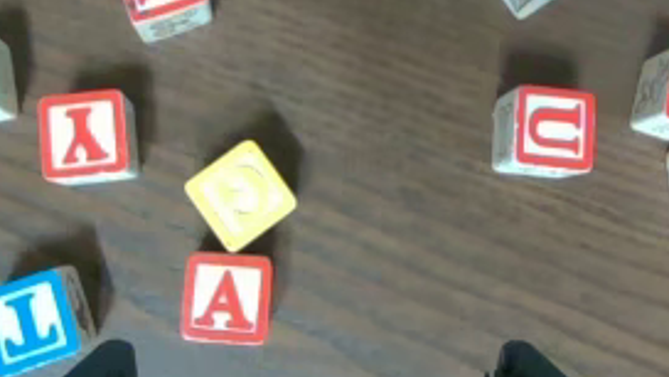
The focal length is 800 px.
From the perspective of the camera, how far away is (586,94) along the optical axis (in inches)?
11.80

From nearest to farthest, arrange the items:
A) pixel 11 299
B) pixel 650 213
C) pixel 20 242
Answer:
pixel 11 299 → pixel 20 242 → pixel 650 213

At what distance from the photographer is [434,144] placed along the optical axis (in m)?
0.33

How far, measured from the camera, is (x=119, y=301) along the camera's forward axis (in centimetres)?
31.0

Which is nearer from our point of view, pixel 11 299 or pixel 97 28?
pixel 11 299

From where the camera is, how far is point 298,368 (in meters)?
0.32

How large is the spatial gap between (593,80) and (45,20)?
0.23m

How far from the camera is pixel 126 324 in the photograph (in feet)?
1.02

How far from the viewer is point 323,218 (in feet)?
1.05

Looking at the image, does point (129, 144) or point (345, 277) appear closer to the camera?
point (129, 144)

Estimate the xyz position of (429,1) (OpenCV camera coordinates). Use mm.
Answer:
(39, -78, 329)

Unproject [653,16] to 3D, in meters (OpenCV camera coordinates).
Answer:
(0.135, -0.073, 0.337)

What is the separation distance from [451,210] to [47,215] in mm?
159

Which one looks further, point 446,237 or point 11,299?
point 446,237

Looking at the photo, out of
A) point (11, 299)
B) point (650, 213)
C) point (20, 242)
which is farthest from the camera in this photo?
point (650, 213)

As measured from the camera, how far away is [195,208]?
1.034 feet

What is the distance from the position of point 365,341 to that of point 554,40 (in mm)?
145

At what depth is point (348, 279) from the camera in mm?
319

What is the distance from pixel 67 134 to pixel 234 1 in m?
0.09

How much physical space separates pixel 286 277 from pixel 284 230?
1.8 cm

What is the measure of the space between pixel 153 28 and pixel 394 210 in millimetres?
118

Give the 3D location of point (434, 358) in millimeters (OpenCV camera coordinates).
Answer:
(38, 65, 320)

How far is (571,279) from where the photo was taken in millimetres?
327
